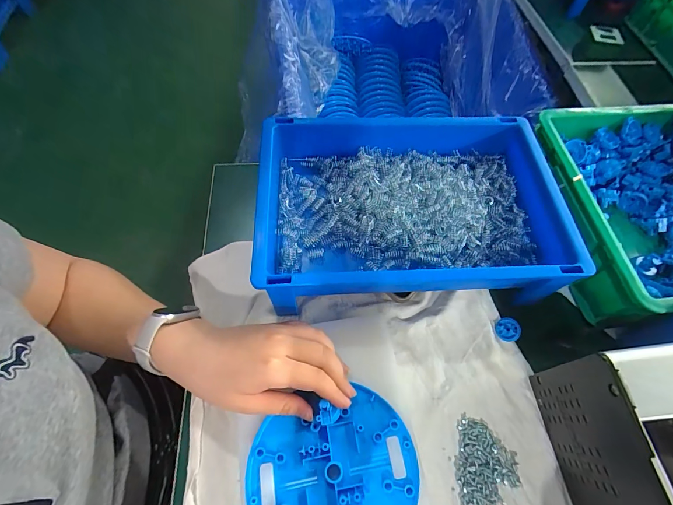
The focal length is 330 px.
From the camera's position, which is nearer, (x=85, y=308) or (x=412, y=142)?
(x=85, y=308)

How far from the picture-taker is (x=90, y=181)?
1685mm

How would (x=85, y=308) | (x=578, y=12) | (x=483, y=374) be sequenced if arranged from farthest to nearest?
(x=578, y=12)
(x=483, y=374)
(x=85, y=308)

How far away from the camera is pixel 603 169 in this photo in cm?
43.7

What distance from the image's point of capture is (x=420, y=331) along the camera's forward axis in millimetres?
349

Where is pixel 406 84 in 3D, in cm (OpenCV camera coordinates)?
(19.7, -47.1, 92.5)

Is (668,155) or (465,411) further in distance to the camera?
(668,155)

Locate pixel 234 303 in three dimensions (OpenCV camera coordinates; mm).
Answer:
(-113, 56, 367)

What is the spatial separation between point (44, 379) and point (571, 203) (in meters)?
0.502

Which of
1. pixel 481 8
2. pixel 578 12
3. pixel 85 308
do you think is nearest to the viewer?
pixel 85 308

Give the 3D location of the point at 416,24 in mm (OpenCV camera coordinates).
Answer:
(199, -571, 827)

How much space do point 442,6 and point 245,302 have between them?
887mm

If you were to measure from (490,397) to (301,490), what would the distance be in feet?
0.649

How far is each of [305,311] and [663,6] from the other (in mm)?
844

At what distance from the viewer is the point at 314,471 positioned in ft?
0.883

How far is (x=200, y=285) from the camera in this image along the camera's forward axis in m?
0.375

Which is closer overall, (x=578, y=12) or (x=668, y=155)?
(x=668, y=155)

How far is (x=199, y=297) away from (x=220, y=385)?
142 millimetres

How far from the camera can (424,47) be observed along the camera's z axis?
0.928m

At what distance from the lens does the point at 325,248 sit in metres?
0.353

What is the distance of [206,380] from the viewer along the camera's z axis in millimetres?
258

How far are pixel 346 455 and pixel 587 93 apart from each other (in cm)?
71.2

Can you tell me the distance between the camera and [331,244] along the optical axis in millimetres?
354
